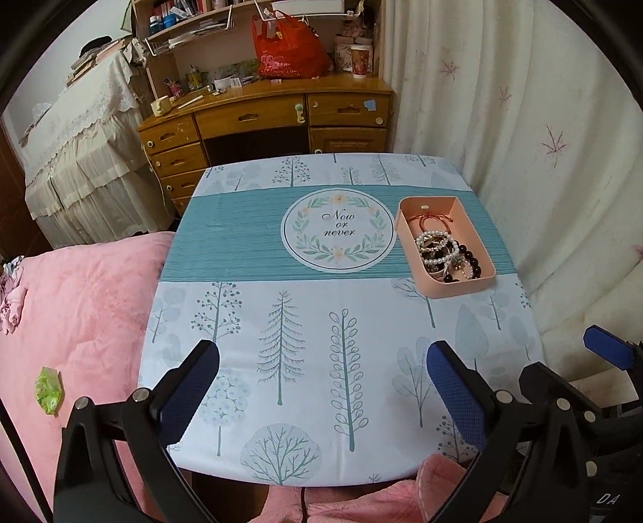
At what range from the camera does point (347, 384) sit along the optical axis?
11.41 inches

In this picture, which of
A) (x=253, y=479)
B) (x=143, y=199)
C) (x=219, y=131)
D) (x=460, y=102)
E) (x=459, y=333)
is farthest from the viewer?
(x=143, y=199)

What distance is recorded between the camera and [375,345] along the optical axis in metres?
0.315

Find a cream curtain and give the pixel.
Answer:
(543, 141)

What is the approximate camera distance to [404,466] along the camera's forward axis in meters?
0.222

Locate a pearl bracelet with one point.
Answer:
[436, 243]

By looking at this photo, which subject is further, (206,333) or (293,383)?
(206,333)

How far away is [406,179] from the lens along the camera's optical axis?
50.8cm

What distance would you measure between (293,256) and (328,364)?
18.3 cm

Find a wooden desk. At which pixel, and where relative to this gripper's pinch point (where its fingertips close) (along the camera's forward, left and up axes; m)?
(273, 117), offset (0.735, 0.193, 0.678)

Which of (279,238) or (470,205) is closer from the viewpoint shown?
(279,238)

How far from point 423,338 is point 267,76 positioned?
1.216 meters

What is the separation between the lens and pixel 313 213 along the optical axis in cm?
45.5

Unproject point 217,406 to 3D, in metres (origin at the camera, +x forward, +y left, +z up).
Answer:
(0.274, 0.137, -0.178)

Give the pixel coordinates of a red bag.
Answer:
(289,48)

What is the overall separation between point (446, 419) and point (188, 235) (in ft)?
1.779

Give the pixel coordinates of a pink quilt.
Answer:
(80, 302)

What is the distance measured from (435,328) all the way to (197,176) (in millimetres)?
1230

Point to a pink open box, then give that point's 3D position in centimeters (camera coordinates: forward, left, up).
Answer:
[458,288], at (32.5, -20.4, -2.3)

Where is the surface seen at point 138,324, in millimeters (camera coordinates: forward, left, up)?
(493, 463, -132)

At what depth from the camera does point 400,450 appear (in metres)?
0.235

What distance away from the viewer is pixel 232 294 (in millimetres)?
367

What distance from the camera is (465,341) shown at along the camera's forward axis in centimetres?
30.5
